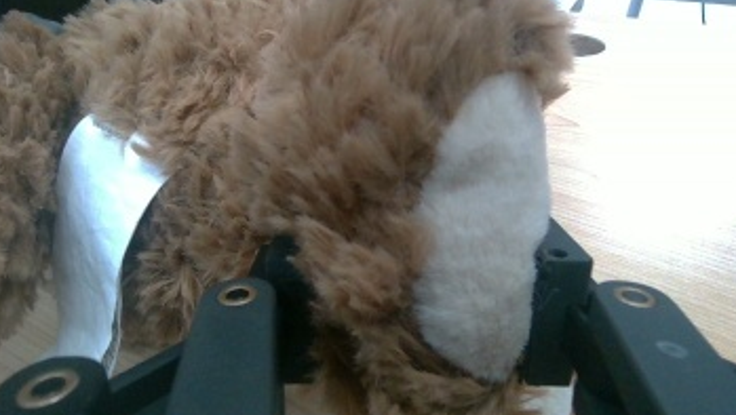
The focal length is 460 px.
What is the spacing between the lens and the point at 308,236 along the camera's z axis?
7.9 cm

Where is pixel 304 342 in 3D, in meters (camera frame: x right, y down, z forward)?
(-0.011, 0.024, 0.082)

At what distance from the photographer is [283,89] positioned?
0.085 m

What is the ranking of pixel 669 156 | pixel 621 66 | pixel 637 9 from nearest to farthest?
pixel 669 156 → pixel 621 66 → pixel 637 9

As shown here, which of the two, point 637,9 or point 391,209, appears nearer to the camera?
point 391,209

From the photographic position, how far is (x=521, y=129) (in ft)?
0.247

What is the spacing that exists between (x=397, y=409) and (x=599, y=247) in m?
0.163

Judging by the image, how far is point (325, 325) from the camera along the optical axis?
81mm

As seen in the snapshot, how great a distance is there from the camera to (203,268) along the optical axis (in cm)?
10.2

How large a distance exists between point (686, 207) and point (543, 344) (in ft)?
0.634

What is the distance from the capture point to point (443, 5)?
74 millimetres

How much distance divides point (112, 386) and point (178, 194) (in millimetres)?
53

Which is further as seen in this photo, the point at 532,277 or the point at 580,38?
the point at 580,38

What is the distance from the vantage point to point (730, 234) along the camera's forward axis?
0.680ft

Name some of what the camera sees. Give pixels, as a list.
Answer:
- white tag (95, 215)
- bear (270, 76)

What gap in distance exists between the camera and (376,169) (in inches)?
2.99

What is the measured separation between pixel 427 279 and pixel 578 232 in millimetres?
164

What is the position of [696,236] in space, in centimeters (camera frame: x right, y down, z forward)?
(15.0, 1.3, 20.8)
